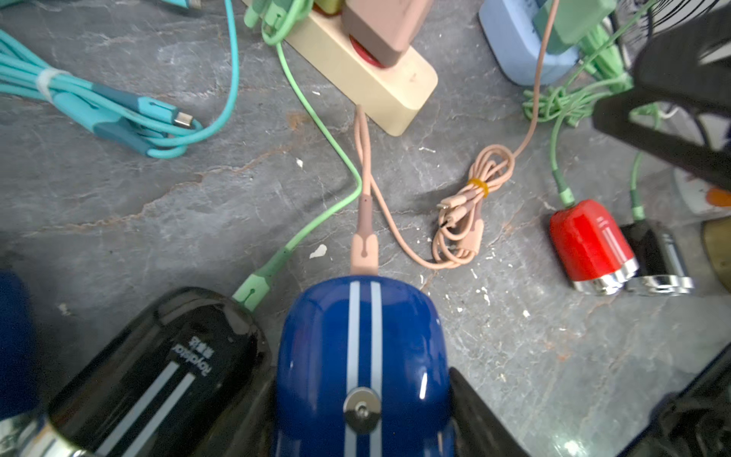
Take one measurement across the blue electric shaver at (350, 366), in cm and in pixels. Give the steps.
Actual size ≈ 5.2 cm
Edge pixels: (277, 366), (447, 366)
Size in pixels = 447 - 277 = 170 px
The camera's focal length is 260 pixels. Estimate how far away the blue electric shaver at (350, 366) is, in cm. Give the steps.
Depth = focal length · actual size / size in pixels = 260 · 5.2 / 170 = 8.0 cm
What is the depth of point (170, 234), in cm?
12.8
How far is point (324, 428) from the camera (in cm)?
6.8
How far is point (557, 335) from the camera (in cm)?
20.4
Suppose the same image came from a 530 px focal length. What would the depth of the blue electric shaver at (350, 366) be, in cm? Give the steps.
Depth = focal length · actual size / size in pixels = 530 · 5.2 / 170 = 16.2 cm
